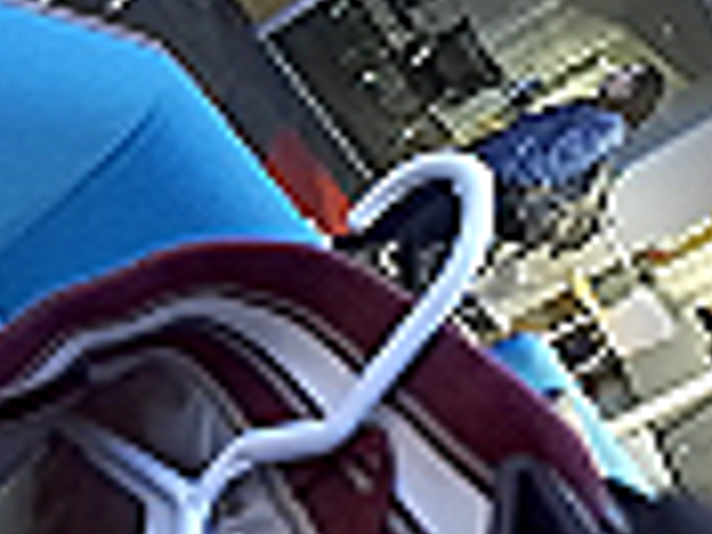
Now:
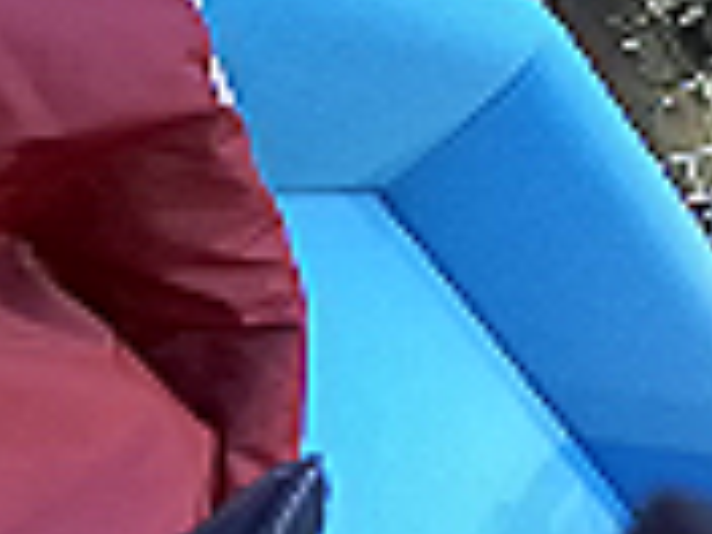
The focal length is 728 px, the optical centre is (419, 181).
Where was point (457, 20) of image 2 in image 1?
[7, 74]
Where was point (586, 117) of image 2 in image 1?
[214, 171]
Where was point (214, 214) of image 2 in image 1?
out of view
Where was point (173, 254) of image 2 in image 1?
out of view
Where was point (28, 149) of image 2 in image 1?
out of view
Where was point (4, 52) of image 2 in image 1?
out of view
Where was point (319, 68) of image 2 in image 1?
out of view
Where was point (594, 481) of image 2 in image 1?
out of view
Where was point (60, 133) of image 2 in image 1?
out of view
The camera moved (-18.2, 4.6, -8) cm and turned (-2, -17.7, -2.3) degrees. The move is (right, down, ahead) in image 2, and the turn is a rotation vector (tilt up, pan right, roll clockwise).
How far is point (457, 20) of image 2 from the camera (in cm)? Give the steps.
Match in image 1: (7, 74)
Lens distortion: small
Without the rotation = (7, 74) rotated by (2, 17.7, 2.3) degrees = (270, 51)
Shift in x = 270 − 457 = -187 px
Pixels from centre = 270 − 419 = -149 px
Depth = (focal length × move right − pixels from centre × move ahead) / shift = (728 × (-18.2) − (-149) × (-8)) / (-187) = (-13249.6 − 1192) / (-187) = -14441.6 / (-187) = 77.2 cm
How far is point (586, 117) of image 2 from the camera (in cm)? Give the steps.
Match in image 1: (214, 171)
Lens distortion: small
Without the rotation = (214, 171) rotated by (2, 17.7, 2.3) degrees = (445, 143)
Shift in x = 445 − 586 = -141 px
Pixels from centre = 445 − 419 = 26 px
Depth = (focal length × move right − pixels from centre × move ahead) / shift = (728 × (-18.2) − 26 × (-8)) / (-141) = (-13249.6 − (-208)) / (-141) = -13041.6 / (-141) = 92.5 cm
